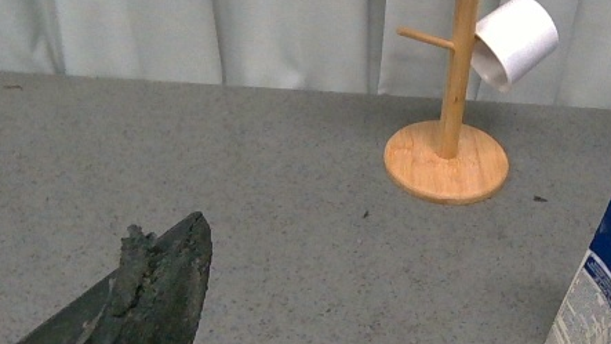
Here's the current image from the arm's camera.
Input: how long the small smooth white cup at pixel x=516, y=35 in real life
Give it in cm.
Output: Around 8.7 centimeters long.
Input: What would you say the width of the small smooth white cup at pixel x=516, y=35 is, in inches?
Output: 2.5 inches, roughly.
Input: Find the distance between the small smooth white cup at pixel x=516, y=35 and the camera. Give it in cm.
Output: Around 49.6 centimeters.
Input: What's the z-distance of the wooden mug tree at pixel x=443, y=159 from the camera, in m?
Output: That's 0.570 meters.
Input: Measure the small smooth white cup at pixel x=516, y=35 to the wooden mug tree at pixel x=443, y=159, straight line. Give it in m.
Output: It's about 0.149 meters.
